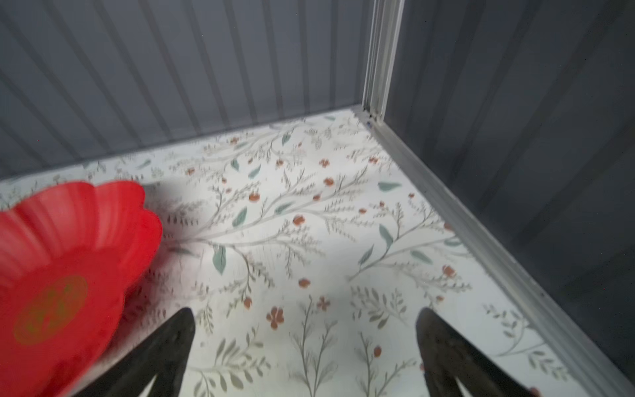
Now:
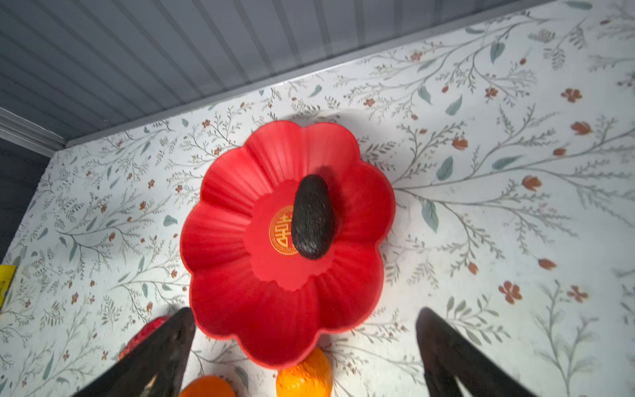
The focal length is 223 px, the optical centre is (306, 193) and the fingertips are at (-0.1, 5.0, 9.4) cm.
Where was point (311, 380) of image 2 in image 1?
out of view
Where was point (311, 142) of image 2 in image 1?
[103, 201]
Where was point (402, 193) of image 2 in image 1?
[199, 243]
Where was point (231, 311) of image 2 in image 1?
out of view
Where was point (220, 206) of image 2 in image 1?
out of view
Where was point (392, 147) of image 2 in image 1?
[200, 205]
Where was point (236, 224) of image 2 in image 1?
out of view
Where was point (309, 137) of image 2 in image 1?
[101, 197]
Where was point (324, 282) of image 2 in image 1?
[70, 366]
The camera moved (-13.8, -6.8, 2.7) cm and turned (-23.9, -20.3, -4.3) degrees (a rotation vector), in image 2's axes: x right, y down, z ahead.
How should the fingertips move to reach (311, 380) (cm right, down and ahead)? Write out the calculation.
Same point in image 1: out of view, so can't triangulate
Depth ≈ 18.7 cm
Right of the camera ≈ 0.4 cm
Down from the camera ≈ 14.7 cm
From the fingertips = (right, down, depth) − fingertips = (0.4, 14.7, 18.7) − (-0.1, 5.0, 9.4) = (0.5, 9.7, 9.3) cm
Between the fingers? no
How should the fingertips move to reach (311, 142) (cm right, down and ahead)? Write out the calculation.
Same point in image 1: (103, 201)
Lens distortion: small
With the camera's turn undone = (103, 201) rotated by (23.9, 20.3, 4.3) degrees = (210, 101)
Parallax in x = 210 − 311 = -101 px
Pixels from centre = 210 − 306 = -96 px
Depth = (focal length × move right − pixels from centre × move ahead) / parallax = (223 × (-13.8) − (-96) × 2.7) / (-101) = (-3077.4 − (-259.2)) / (-101) = -2818.2 / (-101) = 27.9 cm
Right of the camera ≈ 0.7 cm
Down from the camera ≈ -6.0 cm
From the fingertips = (right, down, depth) − fingertips = (0.7, -6.0, 27.9) − (-0.1, 5.0, 9.4) = (0.8, -11.0, 18.5) cm
Between the fingers? no
